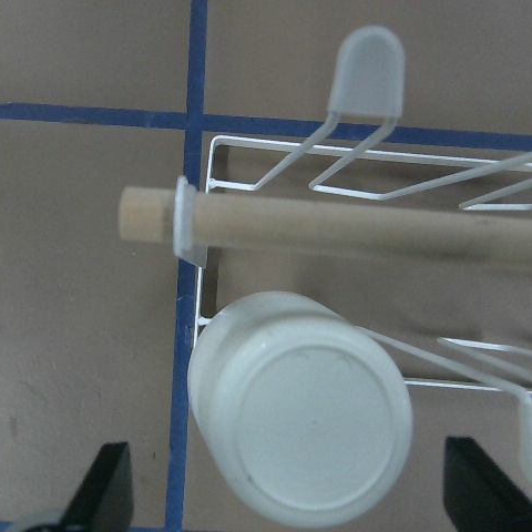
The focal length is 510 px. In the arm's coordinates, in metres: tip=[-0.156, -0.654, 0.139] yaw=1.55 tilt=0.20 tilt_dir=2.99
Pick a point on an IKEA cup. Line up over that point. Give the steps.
IKEA cup: pixel (306, 438)
Going straight down, the gripper lands at: (285, 455)
Gap right in the image ≈ 0.004 m
Gap up in the image ≈ 0.011 m
Image right, in the arm's axes = (cos(yaw), sin(yaw)) = (cos(1.55), sin(1.55)) = (0.021, 1.000)
Image up, in the arm's axes = (-sin(yaw), cos(yaw)) = (-1.000, 0.021)
Move = gap right · image right + gap up · image up = 0.004 · (0.021, 1.000) + 0.011 · (-1.000, 0.021) = (-0.011, 0.004) m
Target = tip + move = (-0.156, -0.654) + (-0.011, 0.004) = (-0.167, -0.650) m
Distance to move = √((-0.011)² + 0.004²) = 0.012 m
Lined up already (within 0.02 m)? 0.012 < 0.02, so yes
